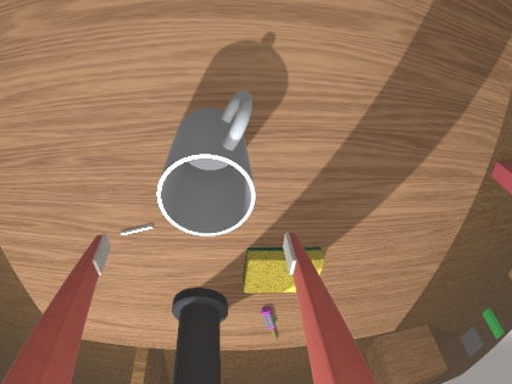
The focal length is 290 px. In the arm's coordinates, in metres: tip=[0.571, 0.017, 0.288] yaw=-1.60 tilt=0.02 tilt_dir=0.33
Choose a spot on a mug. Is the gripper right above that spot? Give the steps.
Mug: pixel (209, 182)
Spot straight below the gripper: (209, 101)
Offset right in the image ≈ -0.002 m
Offset up in the image ≈ -0.075 m
Image right, in the arm's axes = (cos(yaw), sin(yaw)) = (cos(-1.60), sin(-1.60)) = (-0.029, -1.000)
Image up, in the arm's axes = (-sin(yaw), cos(yaw)) = (1.000, -0.029)
Move = offset right * image right + offset up * image up = -0.002 * (-0.029, -1.000) + (-0.075) * (1.000, -0.029) = (-0.075, 0.004) m
New position = tip + move = (0.571, 0.017) + (-0.075, 0.004) = (0.496, 0.021) m
Length of the move = sqrt((-0.075)^2 + 0.004^2) = 0.075 m
Lined up (within 0.02 m)? 0.075 >= 0.02, so no
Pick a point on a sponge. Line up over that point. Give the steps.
Sponge: pixel (273, 270)
Spot straight below the gripper: (209, 101)
Offset right in the image ≈ 0.077 m
Offset up in the image ≈ -0.211 m
Image right, in the arm's axes = (cos(yaw), sin(yaw)) = (cos(-1.60), sin(-1.60)) = (-0.029, -1.000)
Image up, in the arm's axes = (-sin(yaw), cos(yaw)) = (1.000, -0.029)
Move = offset right * image right + offset up * image up = 0.077 * (-0.029, -1.000) + (-0.211) * (1.000, -0.029) = (-0.213, -0.071) m
New position = tip + move = (0.571, 0.017) + (-0.213, -0.071) = (0.358, -0.054) m
Length of the move = sqrt((-0.213)^2 + (-0.071)^2) = 0.225 m
Lined up before the move (within 0.02 m)? 0.225 >= 0.02, so no
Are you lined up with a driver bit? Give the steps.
Driver bit: pixel (137, 229)
Spot straight below the gripper: (209, 101)
Offset right in the image ≈ -0.096 m
Offset up in the image ≈ -0.158 m
Image right, in the arm's axes = (cos(yaw), sin(yaw)) = (cos(-1.60), sin(-1.60)) = (-0.029, -1.000)
Image up, in the arm's axes = (-sin(yaw), cos(yaw)) = (1.000, -0.029)
Move = offset right * image right + offset up * image up = -0.096 * (-0.029, -1.000) + (-0.158) * (1.000, -0.029) = (-0.155, 0.101) m
New position = tip + move = (0.571, 0.017) + (-0.155, 0.101) = (0.416, 0.118) m
Length of the move = sqrt((-0.155)^2 + 0.101^2) = 0.185 m
Lined up (within 0.02 m)? 0.185 >= 0.02, so no
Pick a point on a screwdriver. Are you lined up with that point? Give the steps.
Screwdriver: pixel (270, 320)
Spot straight below the gripper: (209, 101)
Offset right in the image ≈ 0.089 m
Offset up in the image ≈ -0.353 m
Image right, in the arm's axes = (cos(yaw), sin(yaw)) = (cos(-1.60), sin(-1.60)) = (-0.029, -1.000)
Image up, in the arm's axes = (-sin(yaw), cos(yaw)) = (1.000, -0.029)
Move = offset right * image right + offset up * image up = 0.089 * (-0.029, -1.000) + (-0.353) * (1.000, -0.029) = (-0.356, -0.079) m
New position = tip + move = (0.571, 0.017) + (-0.356, -0.079) = (0.215, -0.062) m
Length of the move = sqrt((-0.356)^2 + (-0.079)^2) = 0.365 m
Lined up (within 0.02 m)? 0.365 >= 0.02, so no
